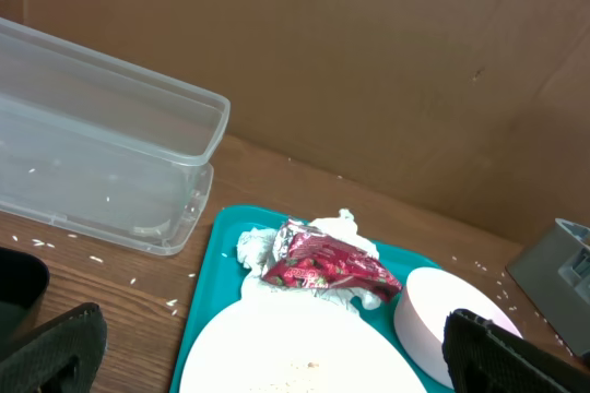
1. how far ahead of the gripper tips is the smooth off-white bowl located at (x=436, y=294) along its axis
0.190 m forward.
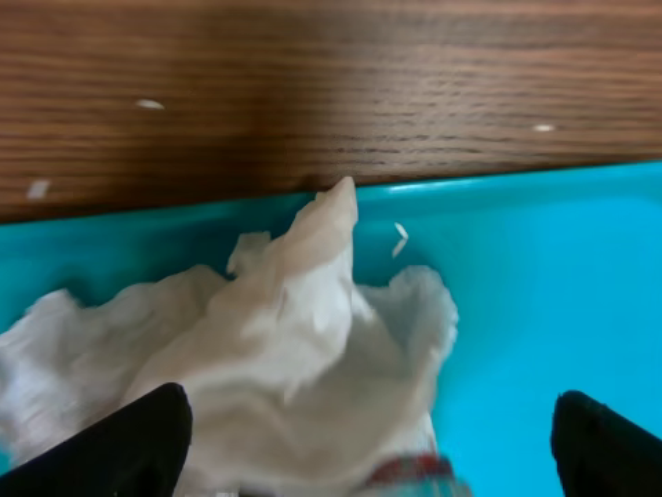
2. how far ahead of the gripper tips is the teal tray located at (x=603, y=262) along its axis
0.072 m forward.
